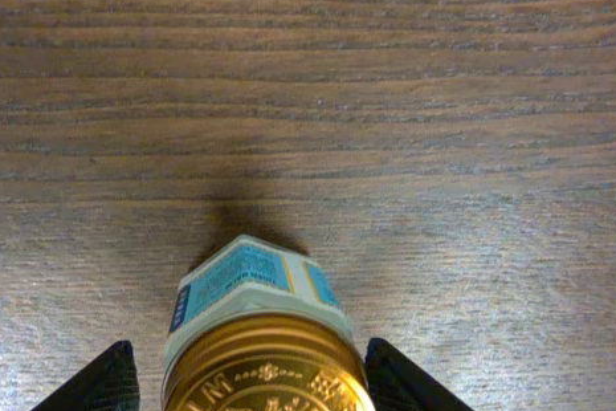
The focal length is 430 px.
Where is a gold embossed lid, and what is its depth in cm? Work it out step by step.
Location: (266, 383)
Opposite edges: (166, 381), (364, 381)
Size in pixels = 364 − 166 = 198 px
Actual size ≈ 3.7 cm
Distance = focal length × actual size / size in pixels = 430 × 3.7 / 198 = 8.0 cm
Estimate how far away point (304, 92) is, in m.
0.114
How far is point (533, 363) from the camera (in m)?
0.141
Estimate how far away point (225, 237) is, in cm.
12.4
